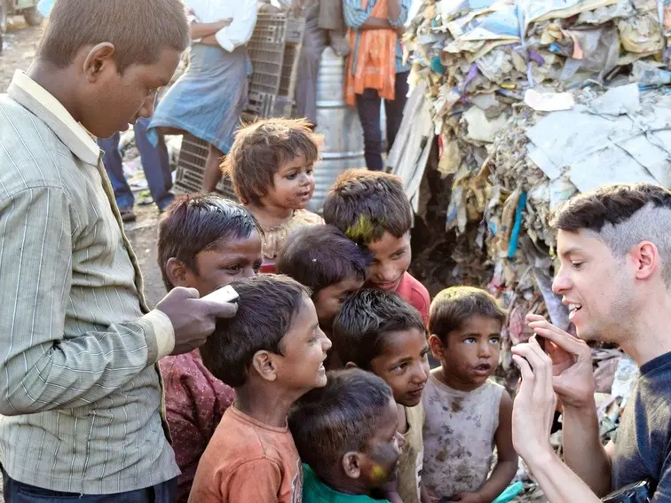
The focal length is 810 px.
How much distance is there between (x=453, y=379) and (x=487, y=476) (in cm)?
40

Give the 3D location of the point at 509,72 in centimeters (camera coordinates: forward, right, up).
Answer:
(510, 107, 111)

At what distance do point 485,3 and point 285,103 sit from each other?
6.60 feet

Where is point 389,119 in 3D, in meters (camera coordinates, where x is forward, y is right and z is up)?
(7.13, 0.47, 1.15)

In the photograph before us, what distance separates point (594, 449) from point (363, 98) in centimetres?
493

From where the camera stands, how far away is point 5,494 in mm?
1909

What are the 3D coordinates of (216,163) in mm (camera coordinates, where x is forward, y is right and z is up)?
(6611, -976, 718)

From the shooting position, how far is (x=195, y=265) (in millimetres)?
2644

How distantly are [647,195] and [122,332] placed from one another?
1.42 meters

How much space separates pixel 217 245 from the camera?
8.57 feet

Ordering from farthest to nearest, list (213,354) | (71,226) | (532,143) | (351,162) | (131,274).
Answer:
(351,162) > (532,143) > (213,354) > (131,274) > (71,226)

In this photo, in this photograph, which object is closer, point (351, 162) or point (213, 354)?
point (213, 354)

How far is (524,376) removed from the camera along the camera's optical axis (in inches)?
87.3

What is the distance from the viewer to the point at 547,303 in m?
4.56

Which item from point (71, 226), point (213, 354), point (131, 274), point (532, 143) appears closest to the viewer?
point (71, 226)

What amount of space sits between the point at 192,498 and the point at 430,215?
463 centimetres

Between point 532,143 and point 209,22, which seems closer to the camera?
point 532,143

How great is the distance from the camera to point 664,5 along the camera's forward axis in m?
4.74

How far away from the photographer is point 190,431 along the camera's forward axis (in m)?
2.37

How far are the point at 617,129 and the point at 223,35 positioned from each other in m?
3.22

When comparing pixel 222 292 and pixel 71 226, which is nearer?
pixel 71 226

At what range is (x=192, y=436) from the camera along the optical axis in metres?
2.37

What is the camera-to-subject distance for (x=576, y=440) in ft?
7.87
